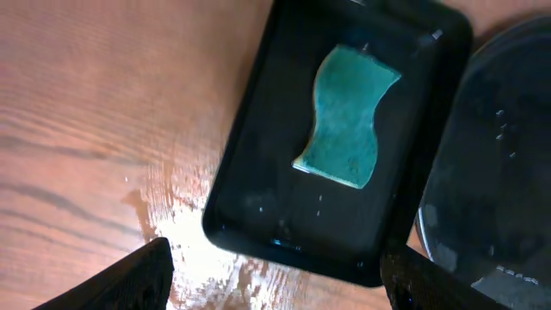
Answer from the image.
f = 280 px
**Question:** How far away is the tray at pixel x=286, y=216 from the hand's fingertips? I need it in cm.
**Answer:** 18.5 cm.

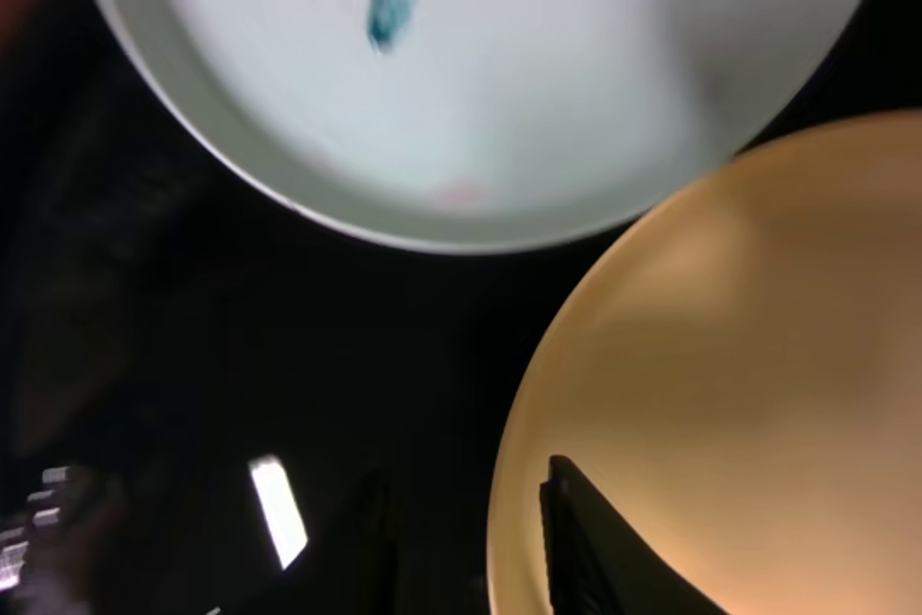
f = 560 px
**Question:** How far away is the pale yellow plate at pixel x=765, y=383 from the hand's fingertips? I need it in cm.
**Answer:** 8.7 cm.

